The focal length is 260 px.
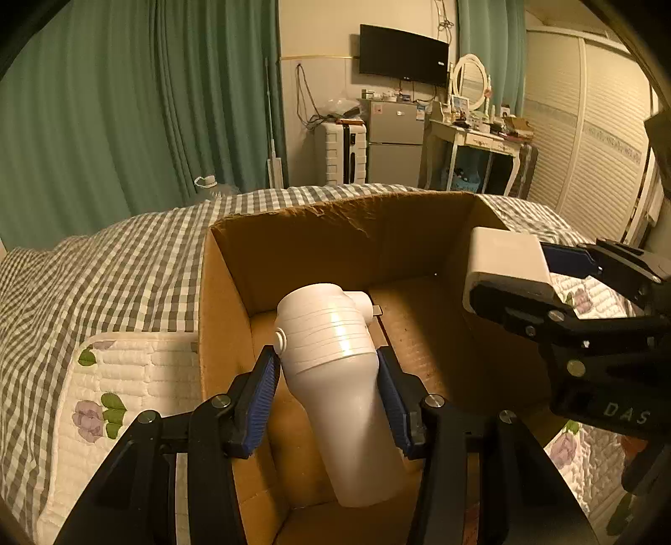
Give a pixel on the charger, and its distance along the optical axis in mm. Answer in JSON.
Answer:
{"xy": [507, 264], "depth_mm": 106}

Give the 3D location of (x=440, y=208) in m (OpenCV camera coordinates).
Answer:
(0.094, -0.065, 0.191)

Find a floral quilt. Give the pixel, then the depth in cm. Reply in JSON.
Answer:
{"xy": [126, 377], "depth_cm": 17.5}

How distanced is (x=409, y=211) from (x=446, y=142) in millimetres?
1907

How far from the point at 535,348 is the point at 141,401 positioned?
1.081ft

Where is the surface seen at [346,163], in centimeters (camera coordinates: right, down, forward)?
(13.2, -78.8, 151.8)

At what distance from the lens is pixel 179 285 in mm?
253

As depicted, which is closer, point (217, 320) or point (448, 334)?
point (217, 320)

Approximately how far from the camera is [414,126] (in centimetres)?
143.4

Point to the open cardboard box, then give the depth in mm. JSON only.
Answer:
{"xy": [319, 234], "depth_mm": 180}

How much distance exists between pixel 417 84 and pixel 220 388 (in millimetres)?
2259

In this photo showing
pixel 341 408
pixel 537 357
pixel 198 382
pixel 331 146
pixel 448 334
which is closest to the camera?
pixel 341 408

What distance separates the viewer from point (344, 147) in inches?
56.73

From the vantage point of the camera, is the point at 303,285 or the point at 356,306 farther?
the point at 303,285

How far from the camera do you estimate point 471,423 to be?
68 millimetres

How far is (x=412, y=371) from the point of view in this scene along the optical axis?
0.669 ft

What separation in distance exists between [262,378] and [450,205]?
0.631 ft

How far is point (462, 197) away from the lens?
0.19m

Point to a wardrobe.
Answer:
(596, 138)

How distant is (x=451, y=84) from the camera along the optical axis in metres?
1.38

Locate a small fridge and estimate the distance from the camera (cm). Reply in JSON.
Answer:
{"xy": [394, 142], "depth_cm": 149.0}

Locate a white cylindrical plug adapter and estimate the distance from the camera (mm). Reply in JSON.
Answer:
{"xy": [336, 364], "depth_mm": 93}

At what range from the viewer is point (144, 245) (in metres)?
0.31
